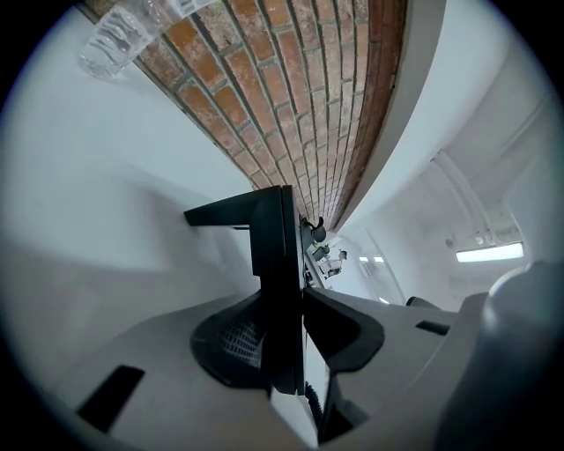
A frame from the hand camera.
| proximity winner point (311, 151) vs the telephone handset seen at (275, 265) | the telephone handset seen at (275, 265) |
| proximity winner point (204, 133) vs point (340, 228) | point (204, 133) |
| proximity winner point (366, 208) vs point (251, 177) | point (251, 177) |
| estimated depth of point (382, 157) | 23.5 inches |
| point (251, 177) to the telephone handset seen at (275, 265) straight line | 18.7 inches |
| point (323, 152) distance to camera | 21.7 inches |
